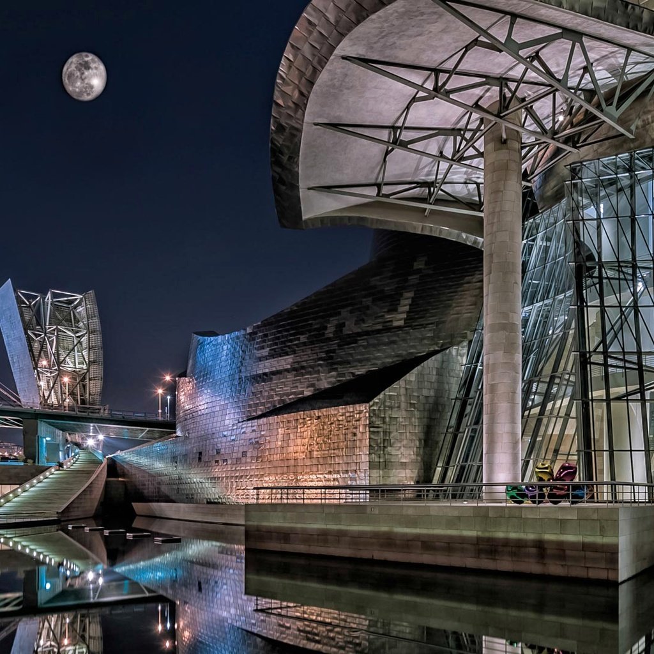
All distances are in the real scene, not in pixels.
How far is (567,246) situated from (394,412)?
8.27 metres

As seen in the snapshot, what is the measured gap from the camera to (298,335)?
31.1 meters

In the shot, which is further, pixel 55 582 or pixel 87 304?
pixel 87 304

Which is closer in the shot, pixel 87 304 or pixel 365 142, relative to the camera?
pixel 365 142

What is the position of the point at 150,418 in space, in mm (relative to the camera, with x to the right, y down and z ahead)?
(-15813, 8207, 64188)

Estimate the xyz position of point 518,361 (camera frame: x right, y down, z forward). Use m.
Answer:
(4.88, 0.87, 18.22)

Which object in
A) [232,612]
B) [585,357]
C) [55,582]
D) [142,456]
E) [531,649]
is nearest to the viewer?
[531,649]

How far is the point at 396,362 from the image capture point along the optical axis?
27875 mm

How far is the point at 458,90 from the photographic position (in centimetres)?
1848

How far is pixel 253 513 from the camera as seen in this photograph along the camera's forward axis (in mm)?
18891

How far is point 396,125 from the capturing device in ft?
69.7

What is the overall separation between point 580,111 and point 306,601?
15099 mm

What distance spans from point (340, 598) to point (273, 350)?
21200 mm

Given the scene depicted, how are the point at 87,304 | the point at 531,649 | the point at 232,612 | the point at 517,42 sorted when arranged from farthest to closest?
the point at 87,304
the point at 517,42
the point at 232,612
the point at 531,649

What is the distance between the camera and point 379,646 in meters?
8.33

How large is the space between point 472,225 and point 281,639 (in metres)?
19.8

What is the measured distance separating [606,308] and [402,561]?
33.5 ft

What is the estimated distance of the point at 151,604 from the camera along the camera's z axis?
11438 millimetres

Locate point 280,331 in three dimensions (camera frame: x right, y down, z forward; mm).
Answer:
(-2062, 185, 31922)

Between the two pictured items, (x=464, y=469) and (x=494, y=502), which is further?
(x=464, y=469)

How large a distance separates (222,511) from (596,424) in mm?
19201

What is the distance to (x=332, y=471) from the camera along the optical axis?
87.4 feet

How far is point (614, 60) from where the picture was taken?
762 inches
